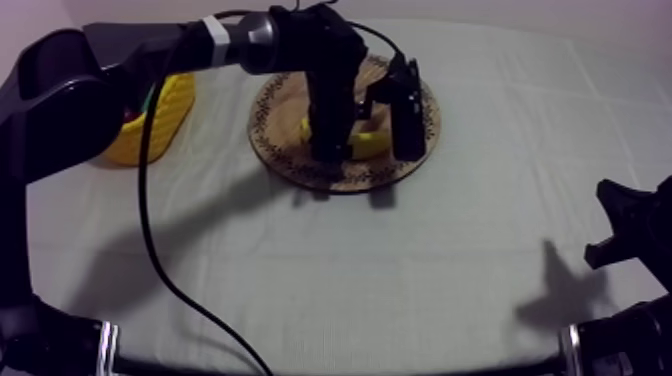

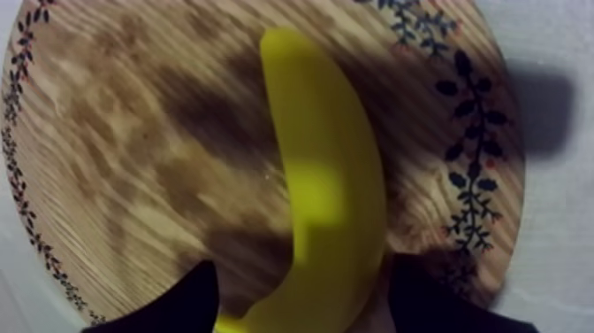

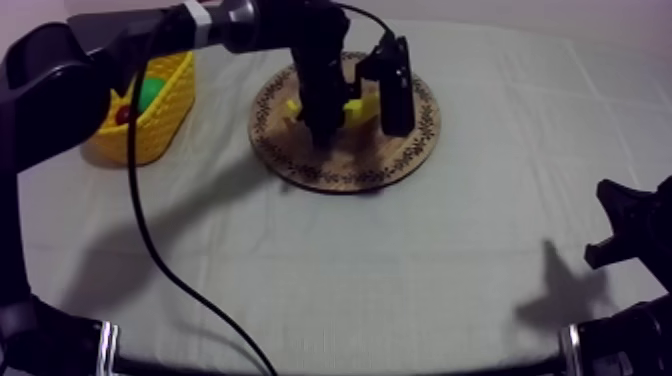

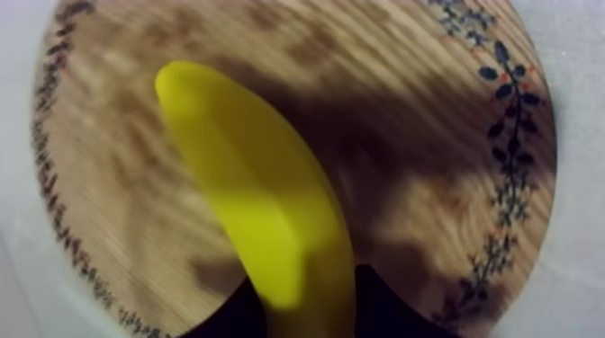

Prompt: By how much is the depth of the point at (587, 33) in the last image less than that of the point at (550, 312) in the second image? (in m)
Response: 0.033m.

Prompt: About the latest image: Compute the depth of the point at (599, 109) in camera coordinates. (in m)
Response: 0.122m.

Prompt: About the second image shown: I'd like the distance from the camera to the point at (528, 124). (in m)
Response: 0.117m.

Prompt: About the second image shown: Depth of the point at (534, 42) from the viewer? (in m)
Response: 0.104m.

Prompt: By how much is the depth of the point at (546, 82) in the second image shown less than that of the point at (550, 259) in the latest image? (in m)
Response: 0.047m.

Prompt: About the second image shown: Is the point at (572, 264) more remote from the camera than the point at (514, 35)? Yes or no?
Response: Yes.

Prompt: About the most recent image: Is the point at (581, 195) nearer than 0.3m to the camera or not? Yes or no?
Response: Yes.

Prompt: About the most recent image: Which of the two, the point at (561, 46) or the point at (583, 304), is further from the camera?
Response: The point at (583, 304).

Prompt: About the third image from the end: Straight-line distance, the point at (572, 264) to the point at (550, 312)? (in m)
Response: 0.036m.

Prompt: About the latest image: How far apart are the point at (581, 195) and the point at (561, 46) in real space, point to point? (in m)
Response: 0.078m.

